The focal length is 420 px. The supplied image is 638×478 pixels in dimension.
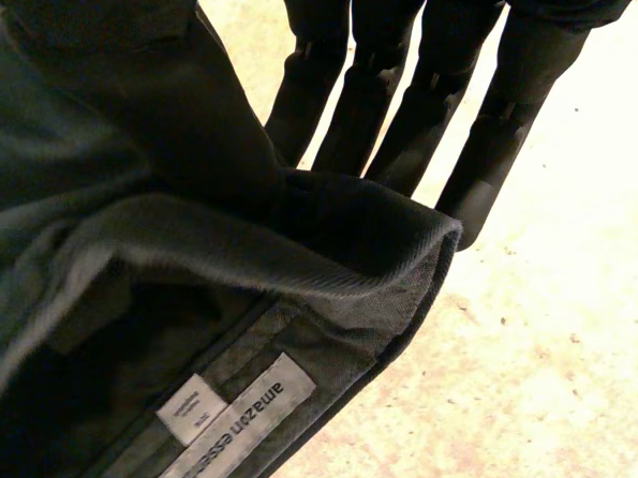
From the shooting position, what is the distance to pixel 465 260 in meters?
0.70

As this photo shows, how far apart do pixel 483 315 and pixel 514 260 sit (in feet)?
0.34

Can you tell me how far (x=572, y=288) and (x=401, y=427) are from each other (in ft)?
1.15

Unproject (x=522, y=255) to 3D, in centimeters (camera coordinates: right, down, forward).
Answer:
(33.5, 2.7, 68.7)

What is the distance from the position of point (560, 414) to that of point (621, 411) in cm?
8.7

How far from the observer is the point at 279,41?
0.84 metres

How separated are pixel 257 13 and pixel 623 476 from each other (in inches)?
40.07

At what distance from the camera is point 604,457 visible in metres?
0.61

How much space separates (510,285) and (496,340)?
9.1cm

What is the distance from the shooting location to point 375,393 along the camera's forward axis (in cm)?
67.5

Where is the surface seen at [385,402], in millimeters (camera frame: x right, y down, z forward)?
(106, 261, 671)

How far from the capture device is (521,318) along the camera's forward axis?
0.67 m

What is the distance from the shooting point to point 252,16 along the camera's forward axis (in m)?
0.86

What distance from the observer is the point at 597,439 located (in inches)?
24.28

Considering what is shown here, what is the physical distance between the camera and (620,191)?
2.250 ft

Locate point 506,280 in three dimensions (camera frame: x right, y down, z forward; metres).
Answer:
(0.306, 0.067, 0.683)

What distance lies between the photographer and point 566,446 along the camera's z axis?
0.62 meters

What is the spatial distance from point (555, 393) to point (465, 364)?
138 millimetres
